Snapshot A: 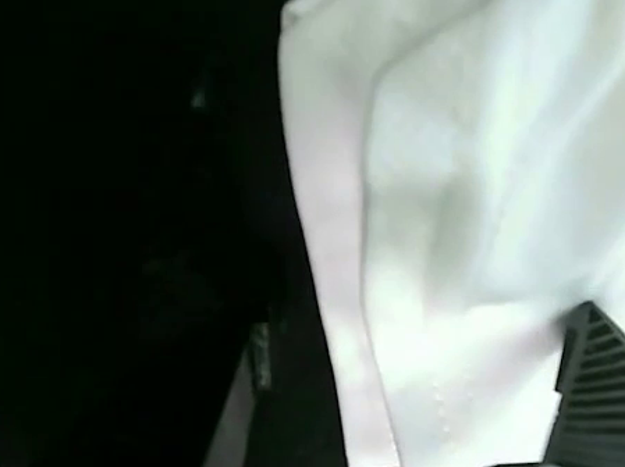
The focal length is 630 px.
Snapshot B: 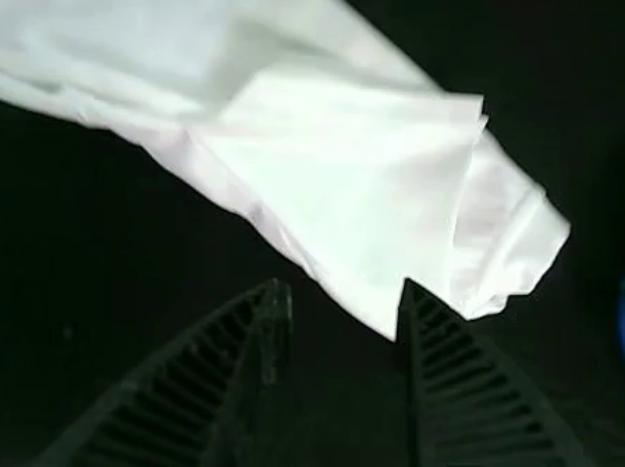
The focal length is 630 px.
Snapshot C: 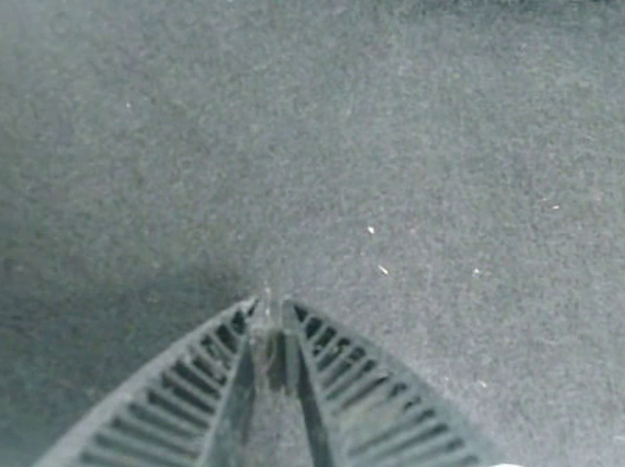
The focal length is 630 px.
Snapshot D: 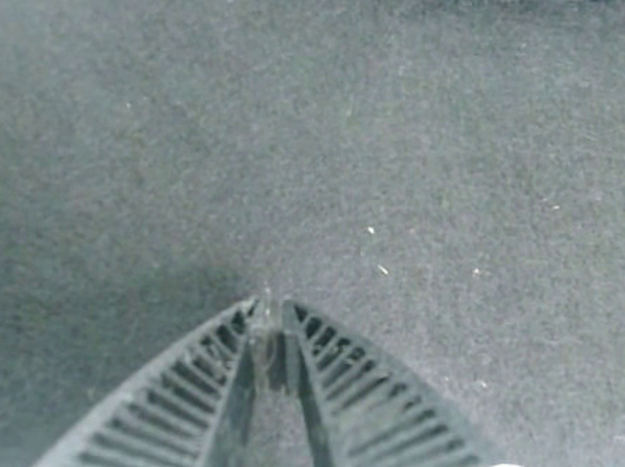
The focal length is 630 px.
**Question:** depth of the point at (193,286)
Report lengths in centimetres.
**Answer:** 15.1 centimeters

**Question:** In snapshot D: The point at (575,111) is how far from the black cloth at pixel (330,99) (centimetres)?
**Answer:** 6.8 centimeters

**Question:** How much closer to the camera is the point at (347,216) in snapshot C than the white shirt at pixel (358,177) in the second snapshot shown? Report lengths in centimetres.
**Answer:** 13.4 centimeters

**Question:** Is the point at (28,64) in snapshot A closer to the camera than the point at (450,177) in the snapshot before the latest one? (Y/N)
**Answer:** Y

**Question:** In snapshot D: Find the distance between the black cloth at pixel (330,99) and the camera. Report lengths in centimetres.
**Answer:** 16.4 centimeters

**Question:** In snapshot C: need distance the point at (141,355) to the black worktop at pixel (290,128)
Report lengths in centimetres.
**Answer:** 6.6 centimeters

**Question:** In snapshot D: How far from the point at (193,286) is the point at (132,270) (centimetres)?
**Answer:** 1.5 centimeters

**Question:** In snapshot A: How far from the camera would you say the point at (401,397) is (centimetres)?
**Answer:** 16.9 centimeters

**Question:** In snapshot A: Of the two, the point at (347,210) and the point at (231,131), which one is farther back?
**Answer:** The point at (347,210)

